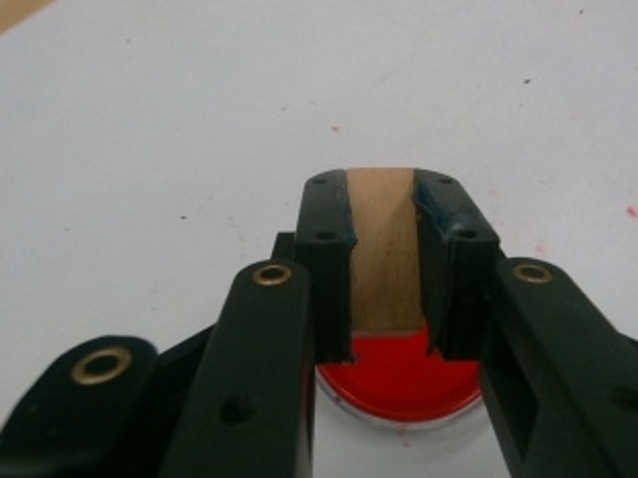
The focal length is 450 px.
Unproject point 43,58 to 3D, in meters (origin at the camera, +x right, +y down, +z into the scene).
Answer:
(-0.173, -0.115, 0.294)

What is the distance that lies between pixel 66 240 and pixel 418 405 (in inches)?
7.20

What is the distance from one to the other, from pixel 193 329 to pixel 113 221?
7.5 centimetres

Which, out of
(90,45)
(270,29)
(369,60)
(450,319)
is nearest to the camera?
(450,319)

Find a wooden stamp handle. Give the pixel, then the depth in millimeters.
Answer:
(385, 246), 102 millimeters

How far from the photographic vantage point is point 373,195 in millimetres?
106

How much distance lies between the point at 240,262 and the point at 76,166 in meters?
0.116

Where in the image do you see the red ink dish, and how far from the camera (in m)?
(397, 380), 0.150 m

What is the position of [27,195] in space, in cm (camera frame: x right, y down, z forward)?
(-15.2, -2.3, 24.4)

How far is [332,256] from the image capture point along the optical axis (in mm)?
82

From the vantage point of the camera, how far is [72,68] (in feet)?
0.929

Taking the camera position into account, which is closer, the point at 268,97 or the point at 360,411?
the point at 360,411

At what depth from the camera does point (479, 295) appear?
83mm

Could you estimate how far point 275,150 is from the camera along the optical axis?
8.74 inches

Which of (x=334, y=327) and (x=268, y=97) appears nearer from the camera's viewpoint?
(x=334, y=327)

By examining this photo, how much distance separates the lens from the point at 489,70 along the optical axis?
214 mm

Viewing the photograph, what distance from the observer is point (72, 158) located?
0.249 metres

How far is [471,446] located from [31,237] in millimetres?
222

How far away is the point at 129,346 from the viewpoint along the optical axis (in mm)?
67
